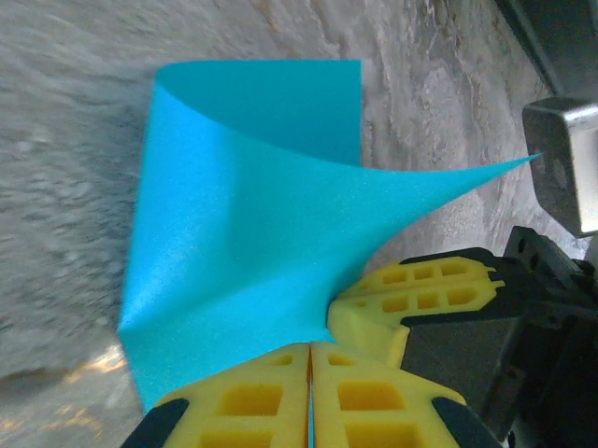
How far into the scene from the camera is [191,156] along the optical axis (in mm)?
88

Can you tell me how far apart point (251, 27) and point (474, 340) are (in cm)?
11.6

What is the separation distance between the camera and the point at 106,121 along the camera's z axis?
0.252 ft

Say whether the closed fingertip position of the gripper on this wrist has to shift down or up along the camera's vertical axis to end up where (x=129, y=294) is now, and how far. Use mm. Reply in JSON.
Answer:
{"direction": "up", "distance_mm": 18}

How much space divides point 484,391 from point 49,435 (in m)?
0.129

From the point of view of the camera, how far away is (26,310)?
0.075m

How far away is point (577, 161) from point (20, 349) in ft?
0.490

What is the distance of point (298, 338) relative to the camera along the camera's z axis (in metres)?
0.144

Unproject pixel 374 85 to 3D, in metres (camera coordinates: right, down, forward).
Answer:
(0.027, -0.053, 0.139)

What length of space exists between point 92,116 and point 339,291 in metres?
0.111

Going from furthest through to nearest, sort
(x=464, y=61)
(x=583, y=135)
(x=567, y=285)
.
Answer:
(x=464, y=61), (x=567, y=285), (x=583, y=135)

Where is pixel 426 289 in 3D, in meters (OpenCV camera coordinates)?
(0.047, 0.025, 0.141)

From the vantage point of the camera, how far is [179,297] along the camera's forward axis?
0.319ft

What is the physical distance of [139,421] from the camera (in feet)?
0.330

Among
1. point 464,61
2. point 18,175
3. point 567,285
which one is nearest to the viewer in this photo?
point 18,175

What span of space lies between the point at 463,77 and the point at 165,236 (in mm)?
177

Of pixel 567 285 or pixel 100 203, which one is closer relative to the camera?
pixel 100 203

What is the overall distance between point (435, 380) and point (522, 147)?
251mm

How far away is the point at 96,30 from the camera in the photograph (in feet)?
0.235

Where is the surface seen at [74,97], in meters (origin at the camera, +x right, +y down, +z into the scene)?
(-0.045, -0.025, 0.072)

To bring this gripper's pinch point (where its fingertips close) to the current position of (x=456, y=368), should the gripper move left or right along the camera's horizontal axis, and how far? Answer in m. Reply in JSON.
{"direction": "right", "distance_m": 0.051}

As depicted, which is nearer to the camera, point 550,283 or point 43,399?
point 43,399

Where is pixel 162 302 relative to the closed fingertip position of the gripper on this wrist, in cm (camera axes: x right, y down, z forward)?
(-3.8, -1.5, 0.1)

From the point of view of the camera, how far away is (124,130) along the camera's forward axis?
8.0 centimetres

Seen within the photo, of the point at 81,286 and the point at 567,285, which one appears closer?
the point at 81,286

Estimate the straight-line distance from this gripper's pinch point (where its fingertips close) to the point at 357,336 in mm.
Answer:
52

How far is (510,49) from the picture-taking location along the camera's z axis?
0.757ft
